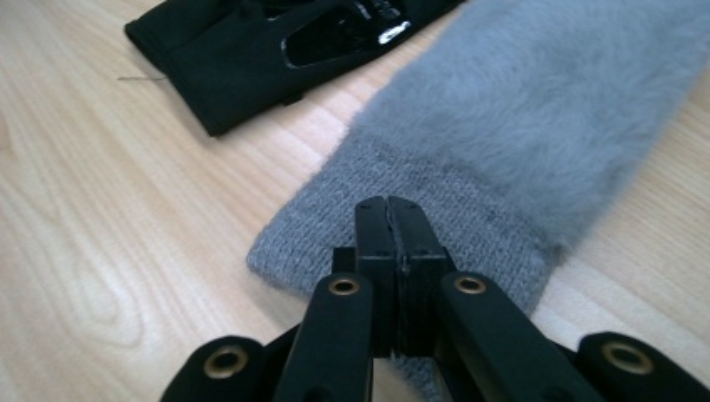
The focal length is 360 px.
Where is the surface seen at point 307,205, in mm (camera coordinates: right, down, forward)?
(-16, 1, 127)

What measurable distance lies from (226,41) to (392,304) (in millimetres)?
149

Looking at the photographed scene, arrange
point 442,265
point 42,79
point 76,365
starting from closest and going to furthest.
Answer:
point 442,265
point 76,365
point 42,79

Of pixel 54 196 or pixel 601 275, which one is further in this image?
pixel 54 196

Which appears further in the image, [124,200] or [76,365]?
[124,200]

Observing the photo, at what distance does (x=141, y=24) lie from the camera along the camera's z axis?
17.8 cm

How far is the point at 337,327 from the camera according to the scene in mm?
60

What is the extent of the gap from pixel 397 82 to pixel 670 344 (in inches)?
5.53

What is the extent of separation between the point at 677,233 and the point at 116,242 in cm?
21.4

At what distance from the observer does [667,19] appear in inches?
6.60

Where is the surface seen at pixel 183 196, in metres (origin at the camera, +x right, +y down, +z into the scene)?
(-0.070, -0.002, 0.149)

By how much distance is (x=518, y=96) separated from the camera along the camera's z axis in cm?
15.6

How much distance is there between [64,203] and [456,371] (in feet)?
0.541

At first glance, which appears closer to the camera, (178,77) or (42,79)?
(178,77)

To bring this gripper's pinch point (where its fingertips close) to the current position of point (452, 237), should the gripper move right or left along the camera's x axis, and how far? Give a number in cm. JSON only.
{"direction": "right", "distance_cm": 2.4}

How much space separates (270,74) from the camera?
0.528ft

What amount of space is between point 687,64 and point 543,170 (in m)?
0.095

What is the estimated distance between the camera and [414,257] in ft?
0.253

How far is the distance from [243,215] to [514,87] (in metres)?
0.128

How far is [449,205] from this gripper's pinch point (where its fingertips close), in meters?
0.030

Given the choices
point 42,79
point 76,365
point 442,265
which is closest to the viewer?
point 442,265

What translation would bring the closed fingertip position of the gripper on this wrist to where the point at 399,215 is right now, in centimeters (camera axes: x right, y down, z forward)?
(0.3, -0.5, -1.7)

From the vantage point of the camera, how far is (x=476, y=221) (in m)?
0.123

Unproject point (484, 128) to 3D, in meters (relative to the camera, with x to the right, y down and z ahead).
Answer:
(0.053, -0.030, 0.146)

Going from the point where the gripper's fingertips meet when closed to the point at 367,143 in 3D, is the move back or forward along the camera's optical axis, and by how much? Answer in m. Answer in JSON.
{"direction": "forward", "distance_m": 0.037}

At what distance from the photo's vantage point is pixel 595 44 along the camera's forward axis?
16.6 cm

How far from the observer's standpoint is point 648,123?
14.6 centimetres
